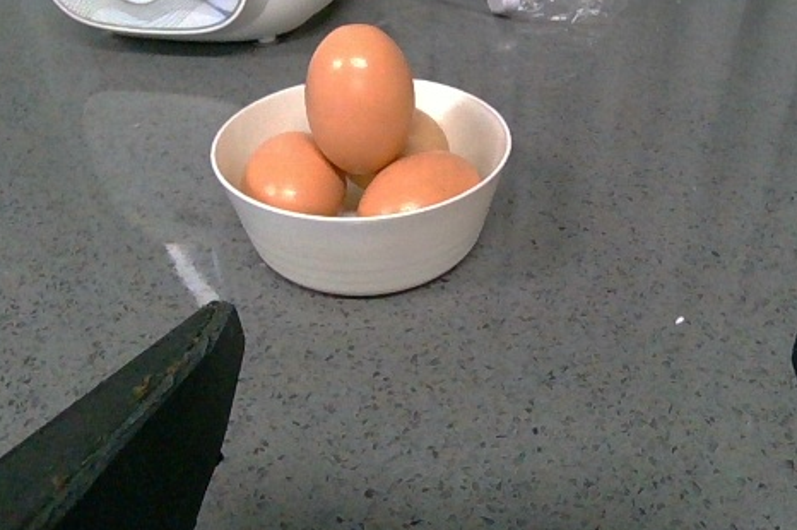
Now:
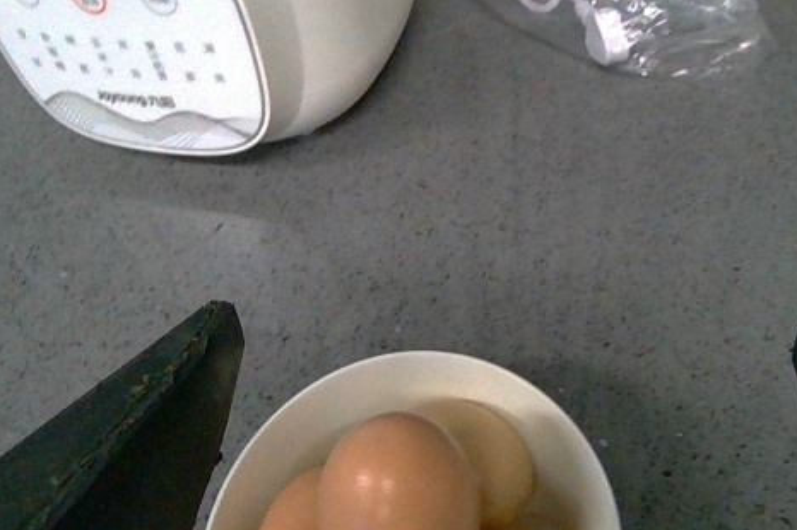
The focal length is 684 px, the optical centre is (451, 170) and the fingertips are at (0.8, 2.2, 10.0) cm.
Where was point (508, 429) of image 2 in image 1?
[433, 126]
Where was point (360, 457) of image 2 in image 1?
[339, 47]
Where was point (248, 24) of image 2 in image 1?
out of view
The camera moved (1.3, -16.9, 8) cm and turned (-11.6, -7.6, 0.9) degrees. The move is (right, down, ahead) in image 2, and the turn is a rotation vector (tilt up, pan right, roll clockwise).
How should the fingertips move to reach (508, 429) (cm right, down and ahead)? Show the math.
Same point in image 1: (433, 126)
Lens distortion: small
With the camera's turn undone = (433, 126) rotated by (11.6, 7.6, -0.9) degrees = (523, -18)
Shift in y = -18 − 429 = -447 px
Pixels from centre = -18 − 170 = -188 px
Depth = (focal length × move down − pixels from centre × move ahead) ÷ shift = (684 × (-16.9) − (-188) × 8) ÷ (-447) = (-11559.6 − (-1504)) ÷ (-447) = -10055.6 ÷ (-447) = 22.5 cm
Right of the camera = (x − centre x) × depth ÷ focal length = (508 − 451) × 22.5 ÷ 684 = 1.9 cm
Down from the camera = (y − centre y) × depth ÷ focal length = (429 − 170) × 22.5 ÷ 684 = 8.5 cm
From the fingertips = (right, down, depth) − fingertips = (1.9, 8.5, 22.5) − (0.8, 2.2, 10.0) = (1.1, 6.3, 12.5) cm
Between the fingers? no
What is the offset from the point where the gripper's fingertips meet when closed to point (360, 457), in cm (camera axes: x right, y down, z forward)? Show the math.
Same point in image 1: (339, 47)
Lens distortion: small
With the camera's turn undone = (339, 47) rotated by (11.6, 7.6, -0.9) degrees = (424, -100)
Shift in y = -100 − 457 = -557 px
Pixels from centre = -100 − 170 = -270 px
Depth = (focal length × move down − pixels from centre × move ahead) ÷ shift = (684 × (-16.9) − (-270) × 8) ÷ (-557) = (-11559.6 − (-2160)) ÷ (-557) = -9399.6 ÷ (-557) = 16.9 cm
Right of the camera = (x − centre x) × depth ÷ focal length = (360 − 451) × 16.9 ÷ 684 = -2.2 cm
Down from the camera = (y − centre y) × depth ÷ focal length = (457 − 170) × 16.9 ÷ 684 = 7.1 cm
From the fingertips = (right, down, depth) − fingertips = (-2.2, 7.1, 16.9) − (0.8, 2.2, 10.0) = (-3.0, 4.9, 6.9) cm
Between the fingers? no
